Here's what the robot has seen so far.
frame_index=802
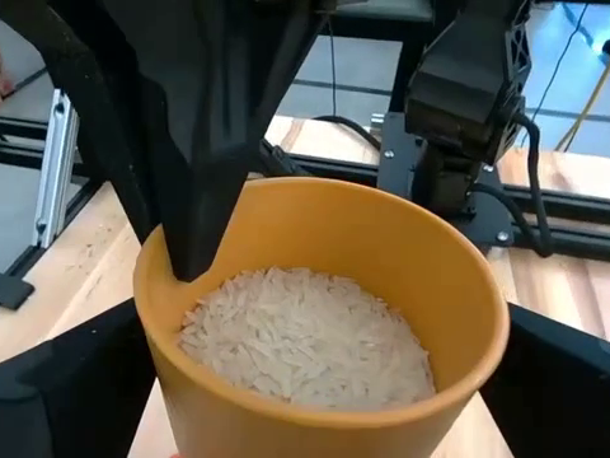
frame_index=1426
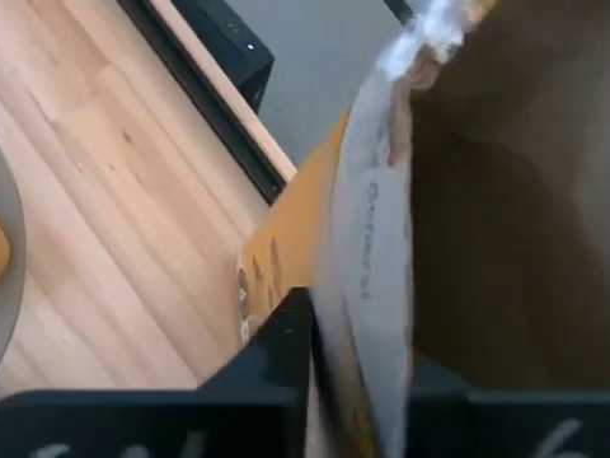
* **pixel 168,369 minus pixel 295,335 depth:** 252 mm
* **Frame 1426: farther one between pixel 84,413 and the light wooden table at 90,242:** the light wooden table at 90,242
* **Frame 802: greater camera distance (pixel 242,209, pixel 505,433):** pixel 242,209
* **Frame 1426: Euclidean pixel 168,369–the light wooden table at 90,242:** 123 mm
